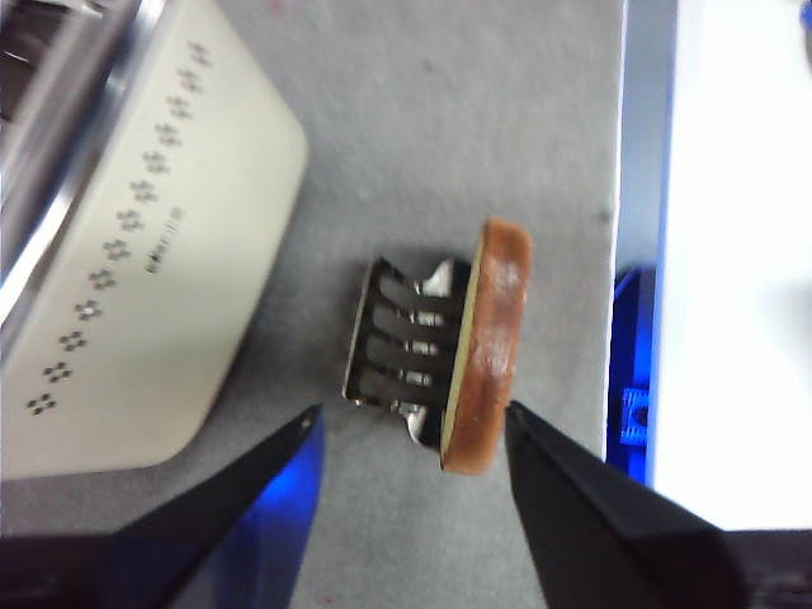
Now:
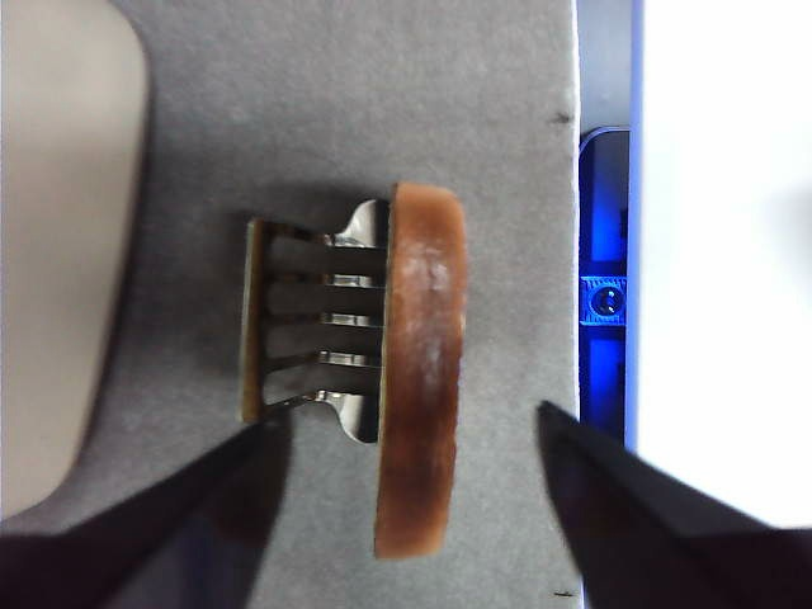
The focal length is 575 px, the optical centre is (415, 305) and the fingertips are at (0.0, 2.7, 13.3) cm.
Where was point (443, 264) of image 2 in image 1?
[514, 277]
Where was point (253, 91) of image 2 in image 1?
[375, 179]
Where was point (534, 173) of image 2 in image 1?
[580, 254]
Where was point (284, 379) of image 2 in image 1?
[374, 381]
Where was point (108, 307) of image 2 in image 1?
[246, 320]
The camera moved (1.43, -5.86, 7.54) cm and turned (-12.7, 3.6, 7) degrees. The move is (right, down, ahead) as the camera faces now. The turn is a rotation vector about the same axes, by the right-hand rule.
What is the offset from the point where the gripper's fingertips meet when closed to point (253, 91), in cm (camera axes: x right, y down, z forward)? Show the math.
In image 1: (375, 179)
Lens distortion: small
With the camera's turn undone = (375, 179) rotated by (12.7, -3.6, -7) degrees = (309, 44)
Parallax in x = 309 − 253 = 56 px
Pixels from centre = 309 − 415 = -106 px
Depth = (focal length × move right − pixels from centre × move ahead) ÷ parallax = (575 × 1.43 − (-106) × 7.54) ÷ 56 = (822.25 − (-799.24)) ÷ 56 = 1621.49 ÷ 56 = 29.0 cm
Right of the camera = (x − centre x) × depth ÷ focal length = (253 − 415) × 29.0 ÷ 575 = -8.2 cm
Down from the camera = (y − centre y) × depth ÷ focal length = (91 − 305) × 29.0 ÷ 575 = -10.8 cm
From the fingertips = (right, down, depth) − fingertips = (-8.2, -10.8, 29.0) − (0.0, 2.7, 13.3) = (-8.2, -13.5, 15.7) cm
Is that point where the fingertips would close? no
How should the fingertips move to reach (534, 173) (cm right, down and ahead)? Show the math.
In image 1: (580, 254)
Lens distortion: small
With the camera's turn undone = (580, 254) rotated by (12.7, -3.6, -7) degrees = (533, 104)
Parallax in y = 104 − 173 = -69 px
Pixels from centre = 104 − 305 = -201 px
Depth = (focal length × move down − pixels from centre × move ahead) ÷ parallax = (575 × (-5.86) − (-201) × 7.54) ÷ (-69) = (-3369.5 − (-1515.54)) ÷ (-69) = -1853.96 ÷ (-69) = 26.9 cm
Right of the camera = (x − centre x) × depth ÷ focal length = (534 − 415) × 26.9 ÷ 575 = 5.6 cm
Down from the camera = (y − centre y) × depth ÷ focal length = (173 − 305) × 26.9 ÷ 575 = -6.2 cm
From the fingertips = (right, down, depth) − fingertips = (5.6, -6.2, 26.9) − (0.0, 2.7, 13.3) = (5.6, -8.9, 13.6) cm
Is that point where the fingertips would close? no
